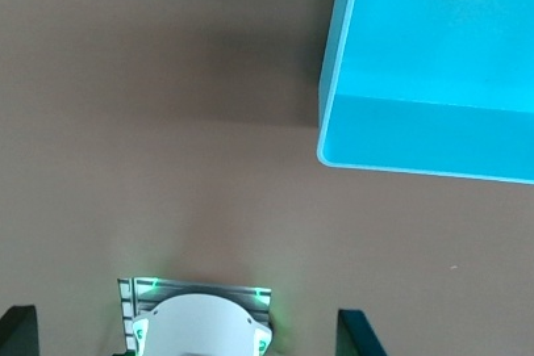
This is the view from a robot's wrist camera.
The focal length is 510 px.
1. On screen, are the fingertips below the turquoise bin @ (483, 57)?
yes
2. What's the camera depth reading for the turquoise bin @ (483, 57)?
445 mm
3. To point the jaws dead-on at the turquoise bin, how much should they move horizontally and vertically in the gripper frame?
right by 240 mm, up by 97 mm
